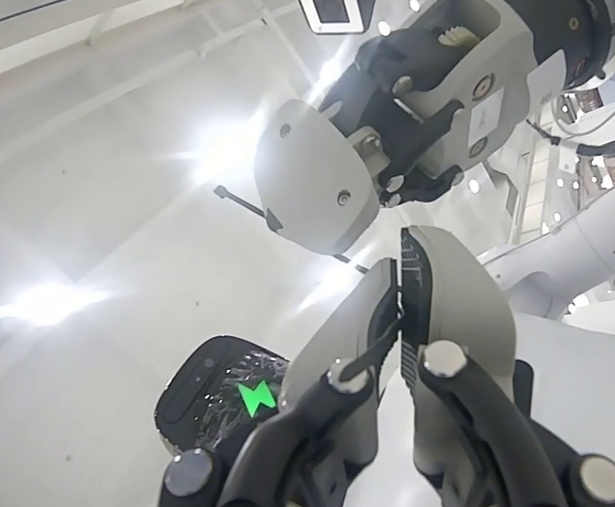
Between the spot at 74,366 and the spot at 360,203, the more distant from the lens is the spot at 74,366.
The range from the camera to the spot at 67,438 is 4.24 m.
Given the spot at 43,224 and the spot at 500,91, the farther one from the lens is the spot at 43,224.
The spot at 50,318 appears at a camera distance of 4.23 m.
In camera coordinates, the spot at 238,417 has a depth of 0.49 m.
